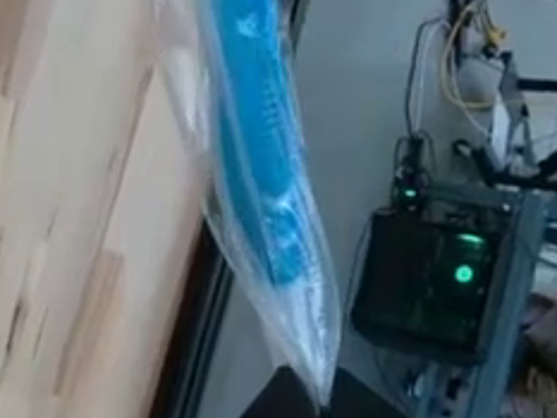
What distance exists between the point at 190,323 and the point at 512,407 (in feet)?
7.885

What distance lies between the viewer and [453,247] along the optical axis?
256.0 cm

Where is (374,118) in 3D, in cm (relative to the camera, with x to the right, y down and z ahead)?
(34.0, -32.2, 284.4)

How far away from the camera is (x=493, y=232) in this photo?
8.406 feet

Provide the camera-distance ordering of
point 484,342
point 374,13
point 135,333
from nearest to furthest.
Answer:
point 135,333 < point 484,342 < point 374,13

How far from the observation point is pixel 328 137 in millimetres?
2573

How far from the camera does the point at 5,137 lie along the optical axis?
1.278 feet

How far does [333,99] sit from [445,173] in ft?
2.653

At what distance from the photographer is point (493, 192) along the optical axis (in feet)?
8.947

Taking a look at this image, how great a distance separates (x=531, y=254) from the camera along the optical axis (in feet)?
8.454

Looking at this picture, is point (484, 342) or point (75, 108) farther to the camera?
point (484, 342)

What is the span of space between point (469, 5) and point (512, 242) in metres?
1.299

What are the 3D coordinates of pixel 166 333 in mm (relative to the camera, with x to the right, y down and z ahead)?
(-79, 87, 535)

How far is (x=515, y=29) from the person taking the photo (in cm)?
365.2

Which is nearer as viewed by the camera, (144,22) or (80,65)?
(80,65)

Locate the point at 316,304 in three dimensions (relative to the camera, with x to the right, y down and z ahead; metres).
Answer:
(0.005, 0.013, 0.101)

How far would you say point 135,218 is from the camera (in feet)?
1.599

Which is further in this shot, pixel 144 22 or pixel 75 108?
pixel 144 22

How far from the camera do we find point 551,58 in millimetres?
4000

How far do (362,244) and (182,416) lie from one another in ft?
7.356

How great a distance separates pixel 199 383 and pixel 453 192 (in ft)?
7.643

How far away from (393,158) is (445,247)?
55.9 centimetres

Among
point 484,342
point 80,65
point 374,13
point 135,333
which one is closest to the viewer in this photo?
point 80,65
